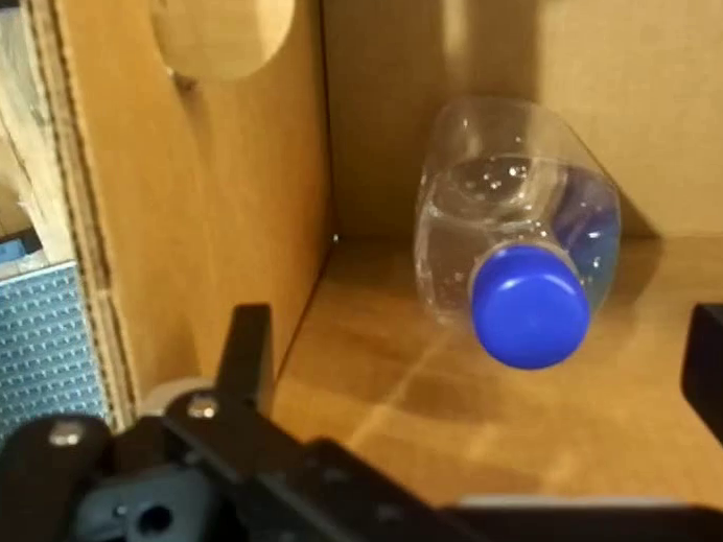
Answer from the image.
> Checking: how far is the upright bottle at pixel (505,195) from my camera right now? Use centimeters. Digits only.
26.0
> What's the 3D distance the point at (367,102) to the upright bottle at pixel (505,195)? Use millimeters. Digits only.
126
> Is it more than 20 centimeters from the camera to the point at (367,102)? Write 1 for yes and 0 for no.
1
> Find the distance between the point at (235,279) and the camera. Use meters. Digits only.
0.208
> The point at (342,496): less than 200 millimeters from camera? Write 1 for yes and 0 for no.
1
